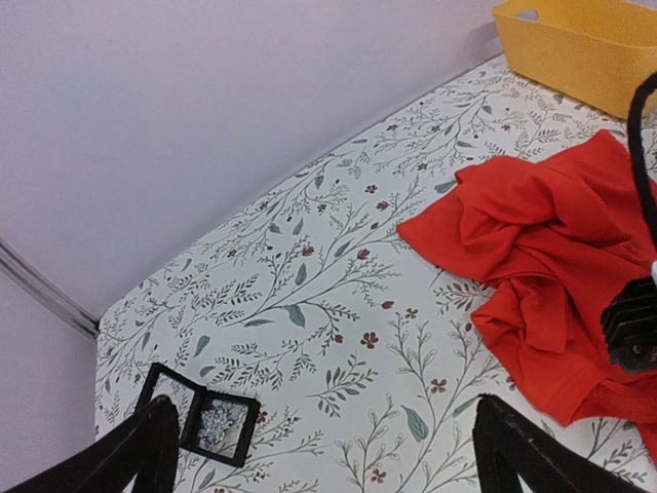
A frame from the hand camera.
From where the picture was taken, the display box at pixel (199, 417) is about 0.310 meters away.
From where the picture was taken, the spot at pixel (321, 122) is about 0.552 meters away.
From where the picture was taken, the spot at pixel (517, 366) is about 0.232 meters away.
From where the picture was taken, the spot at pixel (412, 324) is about 0.305 meters away.
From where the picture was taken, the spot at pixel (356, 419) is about 0.266 meters away.
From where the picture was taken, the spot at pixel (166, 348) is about 0.414 meters away.
